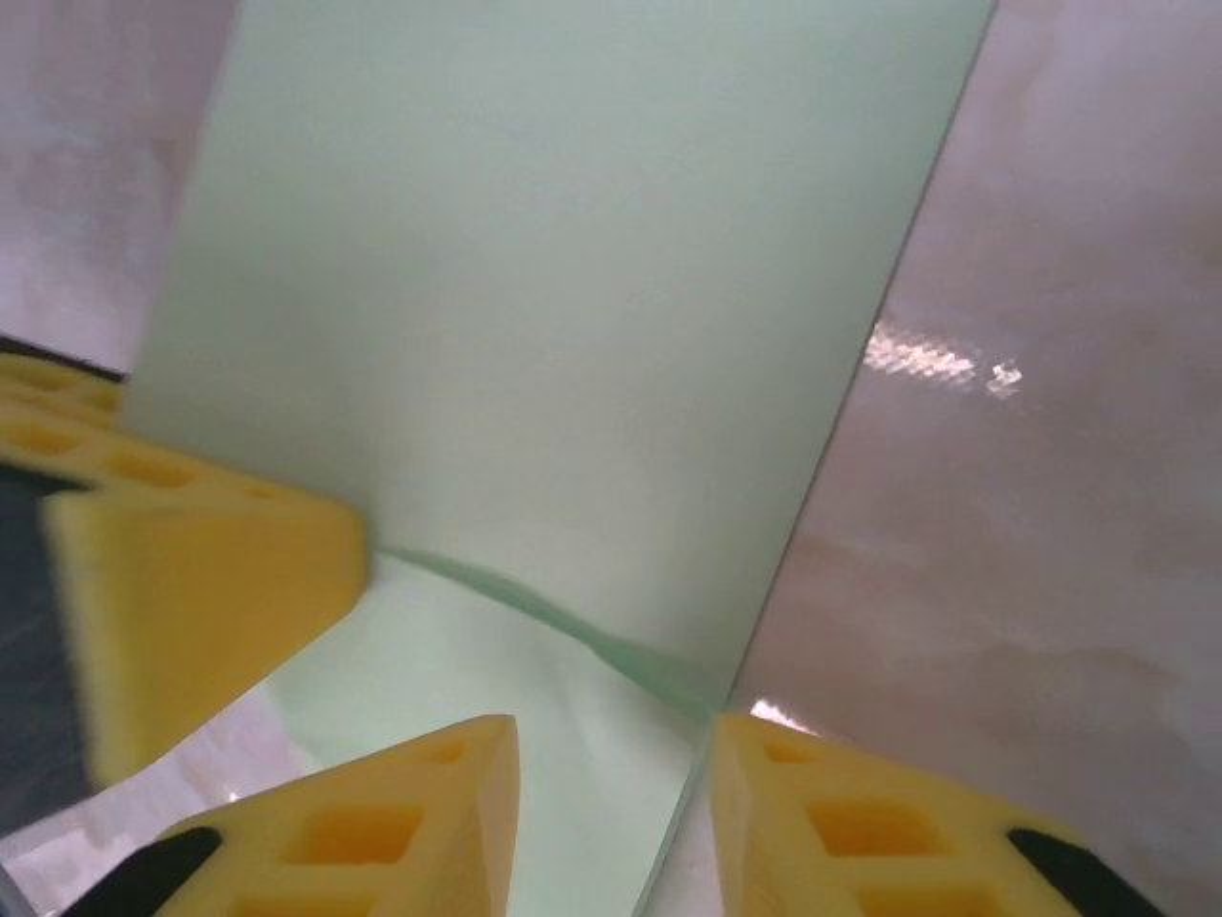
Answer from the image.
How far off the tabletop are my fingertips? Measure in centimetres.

2.2 cm

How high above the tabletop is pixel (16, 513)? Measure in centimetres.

6.7 cm

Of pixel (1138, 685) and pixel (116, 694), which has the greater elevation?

Pixel (116, 694)

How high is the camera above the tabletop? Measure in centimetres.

9.7 cm

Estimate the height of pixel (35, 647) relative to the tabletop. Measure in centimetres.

6.7 cm

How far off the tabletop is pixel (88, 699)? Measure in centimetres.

6.3 cm

